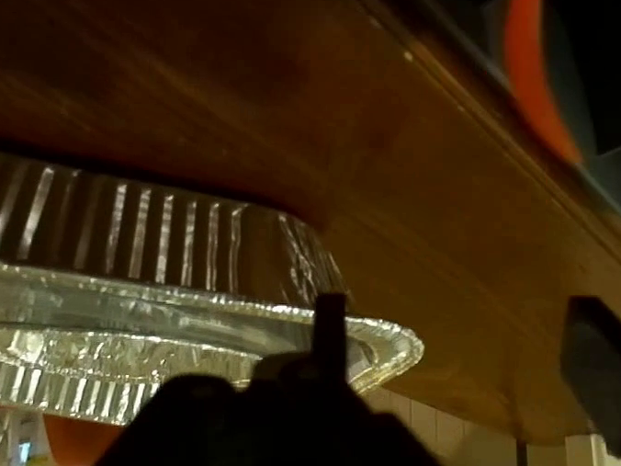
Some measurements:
Compute the depth of the dark wood tabletop seen at <334, 156> in camera coordinates. [centimetres] Leave out the unit.
27.6
Estimate the true distance between the spot at <23, 199> and the spot at <390, 180>. [centimetres] Leave out the unit.
14.5
Can you estimate how far the spot at <394, 299> is from the dark wood tabletop seen at <334, 156> (centimetres)? Leave out the unit.
15.4
The spot at <255, 253>: more than 60 cm from the lens or not?
No
i need the depth for the spot at <355, 151>
[centimetres] Leave out the unit.
27.2
From the camera, how far is the spot at <148, 115> (centimetres)? Leave out the unit.
25.8
Depth of the spot at <394, 299> minus depth of the spot at <16, 198> (centimetres)? Leave out the unit.
15.5
is the spot at <390, 180> further away than 61 cm from cam
No
